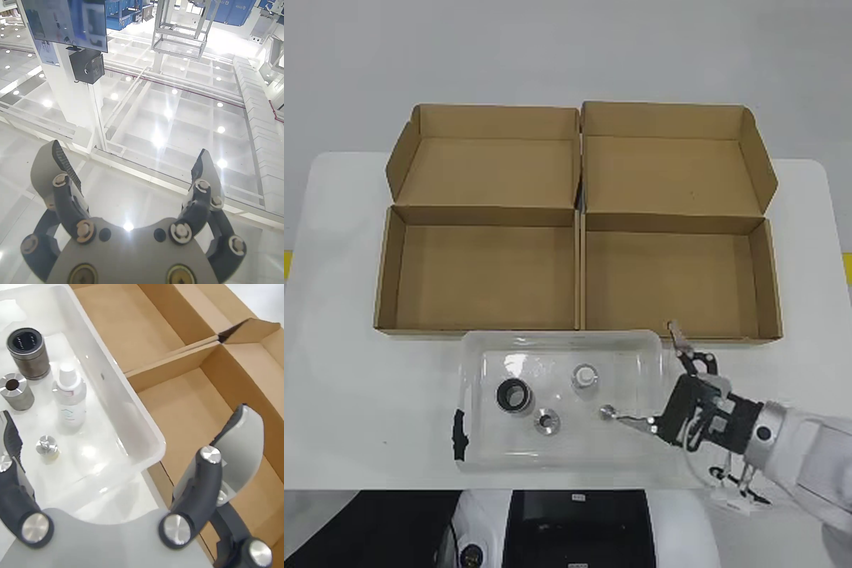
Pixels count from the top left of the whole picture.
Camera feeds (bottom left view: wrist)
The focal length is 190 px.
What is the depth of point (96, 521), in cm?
24.4
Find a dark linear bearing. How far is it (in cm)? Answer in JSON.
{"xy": [28, 354], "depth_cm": 25.8}
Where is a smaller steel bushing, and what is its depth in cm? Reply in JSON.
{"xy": [16, 391], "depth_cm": 25.3}
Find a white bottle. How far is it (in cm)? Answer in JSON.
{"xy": [70, 399], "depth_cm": 20.7}
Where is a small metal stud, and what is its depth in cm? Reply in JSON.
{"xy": [48, 448], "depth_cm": 23.3}
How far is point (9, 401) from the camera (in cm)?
26.0
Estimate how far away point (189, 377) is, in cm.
36.5
